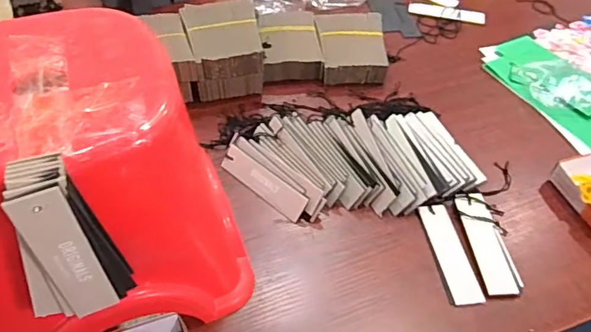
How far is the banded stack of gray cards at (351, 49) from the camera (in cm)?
73.1
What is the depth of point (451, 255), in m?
0.527
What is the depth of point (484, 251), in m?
0.535
